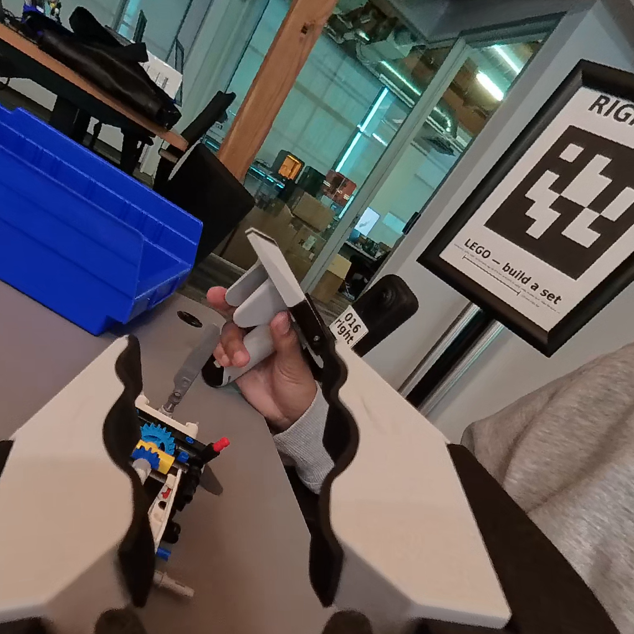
Check whether the distance from the camera to the grey sleeve at pixel (x=629, y=486) exceeds 13 centimetres. Yes or no?
Yes
What distance separates the framed sign at pixel (x=589, y=198) from the camera? A rough figure will do.
Approximately 67 centimetres
From the camera's point of view, is the point at (x=96, y=187) or the point at (x=492, y=255) farther away?
The point at (x=492, y=255)
Which one is closer up, the point at (x=602, y=254) or the point at (x=460, y=241)?
The point at (x=602, y=254)
I need to know if the point at (x=548, y=1) is closer than 200 centimetres to the camera. Yes or no?
No
How far apart are the grey sleeve at pixel (x=629, y=486) and the framed sign at pixel (x=589, y=198) in real space, point to point? A rough figure will do.
Approximately 46 centimetres
